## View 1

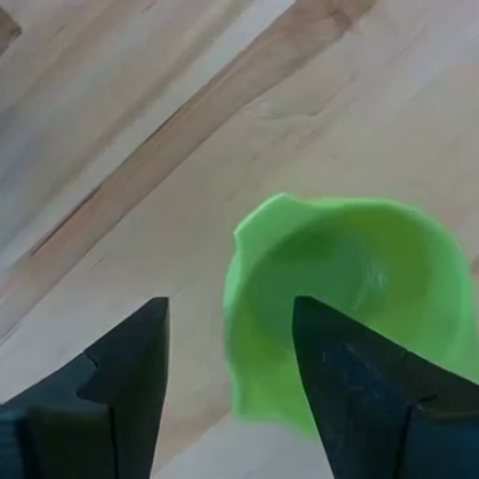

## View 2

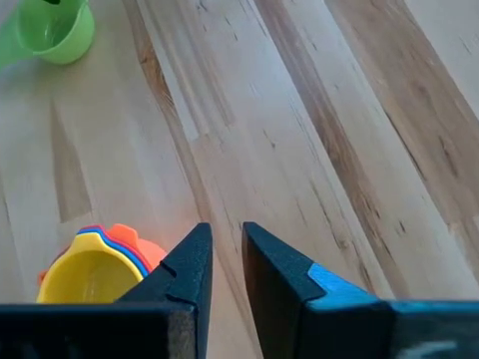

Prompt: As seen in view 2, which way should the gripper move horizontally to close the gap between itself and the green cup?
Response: Left

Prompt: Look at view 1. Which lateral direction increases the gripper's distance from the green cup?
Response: Left

